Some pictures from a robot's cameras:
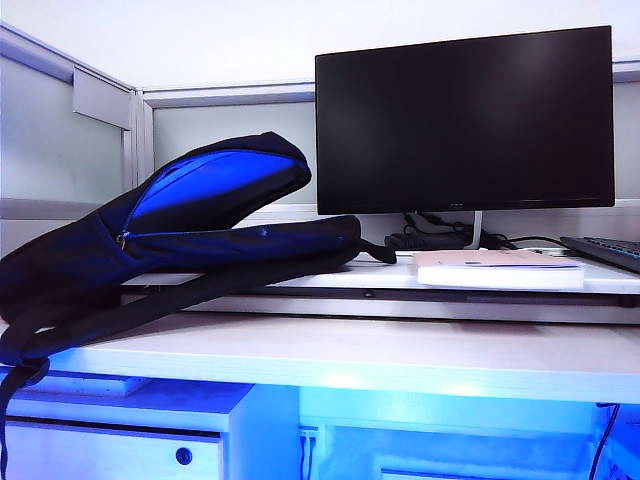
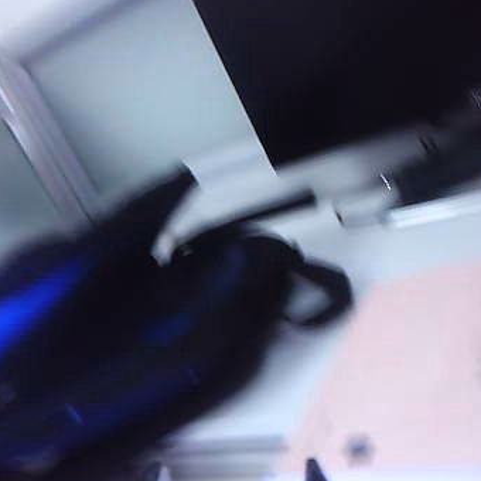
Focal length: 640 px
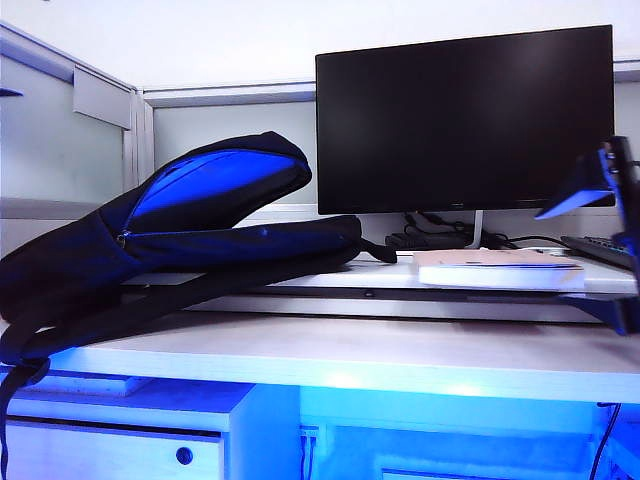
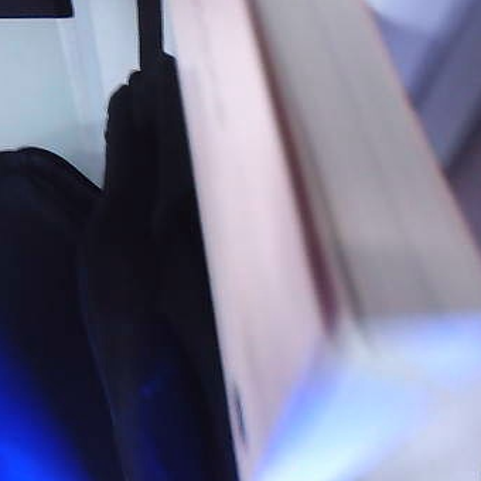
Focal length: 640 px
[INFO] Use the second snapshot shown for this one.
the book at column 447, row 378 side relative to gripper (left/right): Right.
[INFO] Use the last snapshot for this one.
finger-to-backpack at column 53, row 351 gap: 395 mm.
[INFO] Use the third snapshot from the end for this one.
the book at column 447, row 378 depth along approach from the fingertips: 220 mm.
